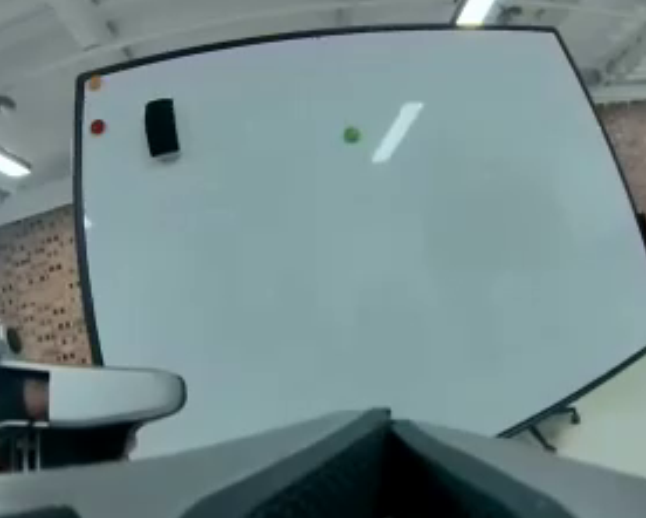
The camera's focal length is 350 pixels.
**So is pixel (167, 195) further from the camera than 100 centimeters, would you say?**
nope

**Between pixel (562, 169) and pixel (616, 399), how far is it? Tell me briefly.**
roughly 219.9 centimeters

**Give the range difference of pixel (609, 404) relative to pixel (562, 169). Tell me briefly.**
Pixel (609, 404) is farther by 116.3 centimeters.

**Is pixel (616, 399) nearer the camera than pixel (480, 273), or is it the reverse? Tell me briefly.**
That would be pixel (480, 273).

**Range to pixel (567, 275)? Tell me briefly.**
Looks like 65.9 centimeters.

